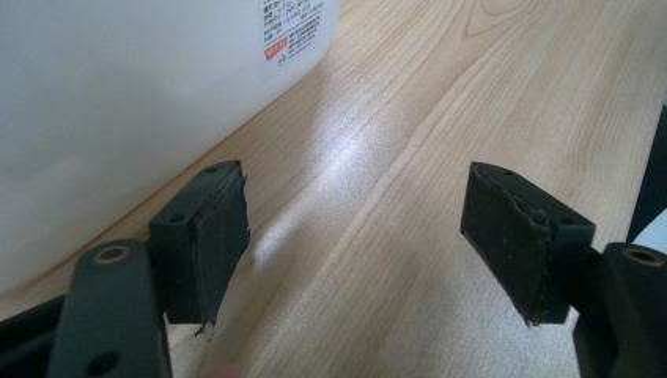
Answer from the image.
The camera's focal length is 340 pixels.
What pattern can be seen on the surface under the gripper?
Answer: Light wood grain
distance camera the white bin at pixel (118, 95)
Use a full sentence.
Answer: The z-distance from the camera to the white bin at pixel (118, 95) is 0.080 m.
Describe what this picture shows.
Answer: Two dark gripper jaws are held open above a light wooden surface, with a large white plastic object bearing a printed label at the upper left.
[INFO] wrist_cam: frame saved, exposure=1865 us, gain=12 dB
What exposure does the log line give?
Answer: 1865 us
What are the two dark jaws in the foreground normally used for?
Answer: Gripping and holding objects
